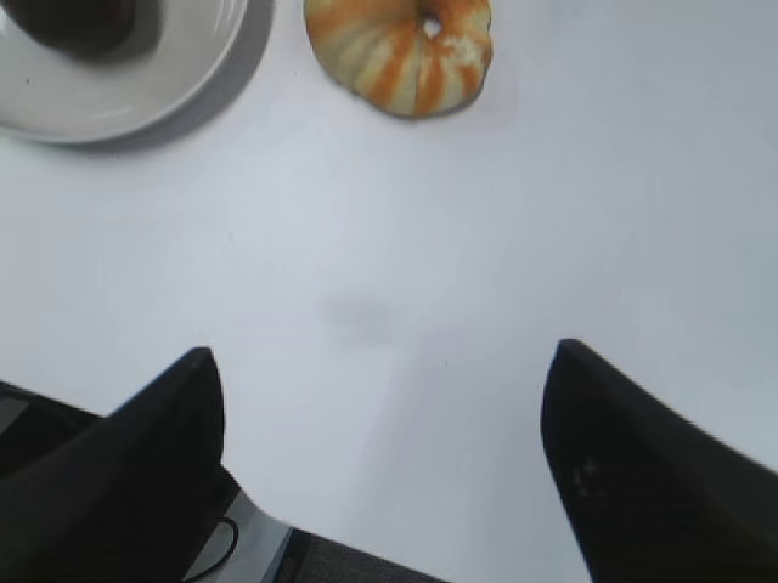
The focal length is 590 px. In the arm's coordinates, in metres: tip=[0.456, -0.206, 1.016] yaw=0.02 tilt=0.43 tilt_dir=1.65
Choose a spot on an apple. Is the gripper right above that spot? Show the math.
Apple: pixel (80, 26)
Going straight down, the gripper lands at: (389, 314)
Error right in the image: about -0.151 m
Error up in the image: about 0.148 m
Image right, in the arm's axes = (cos(yaw), sin(yaw)) = (cos(0.02), sin(0.02)) = (1.000, 0.020)
Image up, in the arm's axes = (-sin(yaw), cos(yaw)) = (-0.020, 1.000)
Move = error right * image right + error up * image up = -0.151 * (1.000, 0.020) + 0.148 * (-0.020, 1.000) = (-0.154, 0.145) m
Goal = tip + move = (0.456, -0.206) + (-0.154, 0.145) = (0.302, -0.061) m
Length of the move = sqrt((-0.154)^2 + 0.145^2) = 0.212 m
Lined up (within 0.02 m)? 0.212 >= 0.02, so no
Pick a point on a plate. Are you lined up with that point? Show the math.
Plate: pixel (145, 85)
Going straight down, the gripper lands at: (389, 314)
Error right in the image: about -0.132 m
Error up in the image: about 0.128 m
Image right, in the arm's axes = (cos(yaw), sin(yaw)) = (cos(0.02), sin(0.02)) = (1.000, 0.020)
Image up, in the arm's axes = (-sin(yaw), cos(yaw)) = (-0.020, 1.000)
Move = error right * image right + error up * image up = -0.132 * (1.000, 0.020) + 0.128 * (-0.020, 1.000) = (-0.135, 0.125) m
Goal = tip + move = (0.456, -0.206) + (-0.135, 0.125) = (0.321, -0.081) m
Length of the move = sqrt((-0.135)^2 + 0.125^2) = 0.184 m
Lined up (within 0.02 m)? 0.184 >= 0.02, so no
